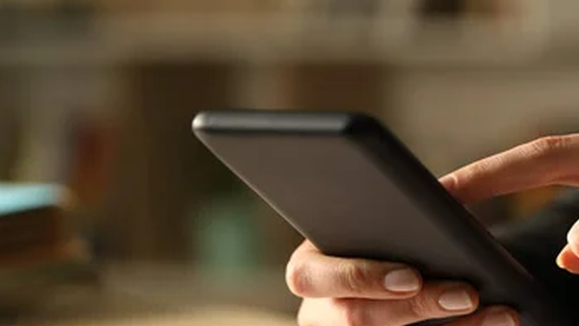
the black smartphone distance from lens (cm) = 69.8
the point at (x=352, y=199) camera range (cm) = 70.4
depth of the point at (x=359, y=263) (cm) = 74.7
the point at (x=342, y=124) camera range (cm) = 65.8
